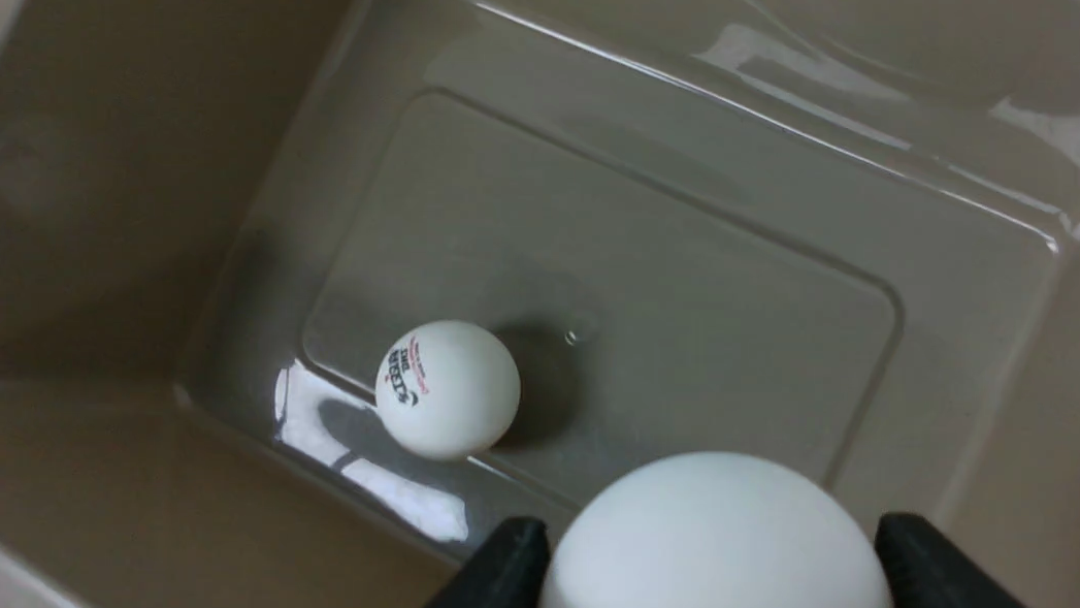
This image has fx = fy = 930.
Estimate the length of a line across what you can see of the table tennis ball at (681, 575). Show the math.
Actual size ~ 3.5 cm
Endpoints: (547, 575), (883, 575)
Size in pixels = 883 - 547 = 336 px
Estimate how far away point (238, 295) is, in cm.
31.0
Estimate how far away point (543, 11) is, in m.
0.30
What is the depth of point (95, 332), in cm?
28.7
